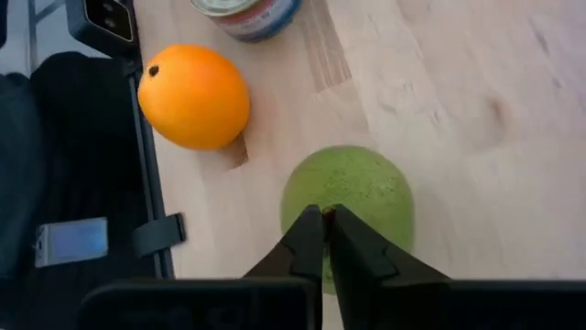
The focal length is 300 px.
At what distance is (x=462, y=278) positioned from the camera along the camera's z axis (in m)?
0.169

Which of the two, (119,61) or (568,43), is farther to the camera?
(119,61)

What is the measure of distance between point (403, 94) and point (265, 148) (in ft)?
0.346

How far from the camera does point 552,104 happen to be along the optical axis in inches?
6.44

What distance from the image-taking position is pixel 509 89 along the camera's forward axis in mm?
172

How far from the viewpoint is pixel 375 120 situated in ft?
0.654

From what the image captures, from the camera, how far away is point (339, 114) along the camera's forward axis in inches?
8.25

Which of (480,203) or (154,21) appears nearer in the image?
(480,203)

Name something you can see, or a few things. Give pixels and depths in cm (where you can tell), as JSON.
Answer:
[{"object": "round pale-green fruit", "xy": [349, 203]}, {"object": "glossy orange", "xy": [193, 96], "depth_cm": 18.4}]

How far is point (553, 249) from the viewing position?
15.6 centimetres

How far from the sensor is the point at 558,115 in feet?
0.532

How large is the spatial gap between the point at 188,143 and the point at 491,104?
0.194 meters

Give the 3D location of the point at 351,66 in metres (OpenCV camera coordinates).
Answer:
(0.041, -0.071, 0.210)

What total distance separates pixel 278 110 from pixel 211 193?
8.7 cm

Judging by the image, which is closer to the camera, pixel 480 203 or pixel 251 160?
pixel 480 203

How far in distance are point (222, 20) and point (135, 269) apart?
22.8cm

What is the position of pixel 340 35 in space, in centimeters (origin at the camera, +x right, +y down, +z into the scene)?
(3.4, -9.6, 21.6)

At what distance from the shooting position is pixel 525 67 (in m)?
0.171
